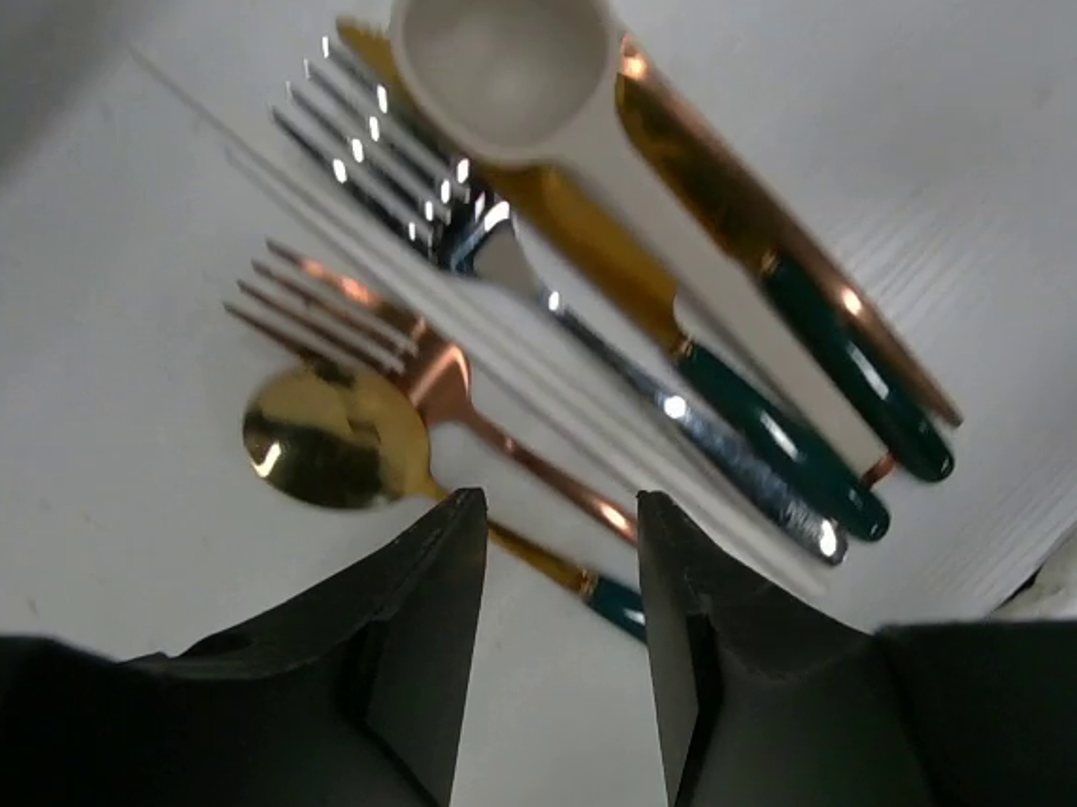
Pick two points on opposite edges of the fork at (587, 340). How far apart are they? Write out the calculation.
True size ≈ 18.8 cm
Edges: (325, 102), (830, 562)
Size in the image = sqrt((830 - 325)^2 + (562 - 102)^2) = 683 px
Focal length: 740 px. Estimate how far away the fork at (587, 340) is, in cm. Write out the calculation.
Distance = focal length * true size / size in the image = 740 * 18.8 / 683 = 20.4 cm
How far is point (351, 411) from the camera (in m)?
0.195
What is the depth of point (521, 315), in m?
0.198
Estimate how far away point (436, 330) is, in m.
0.195
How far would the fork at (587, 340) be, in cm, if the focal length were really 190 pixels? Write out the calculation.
Distance = focal length * true size / size in the image = 190 * 18.8 / 683 = 5.2 cm
